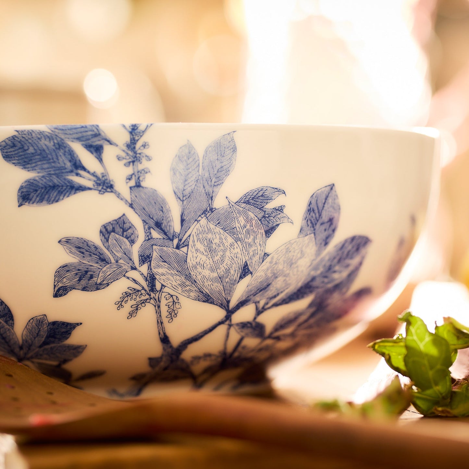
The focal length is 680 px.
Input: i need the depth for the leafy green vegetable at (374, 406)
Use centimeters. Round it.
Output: 26
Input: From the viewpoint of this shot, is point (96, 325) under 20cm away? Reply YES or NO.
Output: NO
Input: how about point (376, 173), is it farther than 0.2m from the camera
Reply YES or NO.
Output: YES
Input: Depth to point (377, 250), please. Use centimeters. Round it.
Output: 36
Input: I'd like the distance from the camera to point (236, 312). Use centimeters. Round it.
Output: 34
